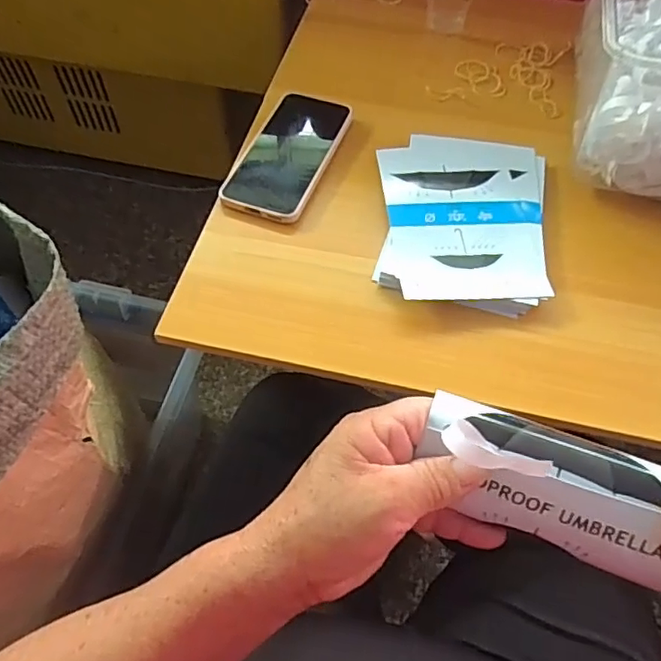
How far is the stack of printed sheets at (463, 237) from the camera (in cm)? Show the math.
Edge pixels: (462, 138), (463, 306)
Physical size parallel to the image plane ≈ 14.7 cm
Size in the image = √((463 - 462)² + (306 - 138)²) = 168 px
Focal length ≈ 560 px
Distance from the camera = focal length · physical size / size in the image = 560 · 14.7 / 168 = 49.0 cm
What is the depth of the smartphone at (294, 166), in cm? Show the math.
Edge pixels: (318, 98), (254, 214)
Physical size parallel to the image plane ≈ 12.5 cm
Size in the image = √((318 - 254)² + (214 - 98)²) = 132 px
Distance from the camera = focal length · physical size / size in the image = 560 · 12.5 / 132 = 53.0 cm
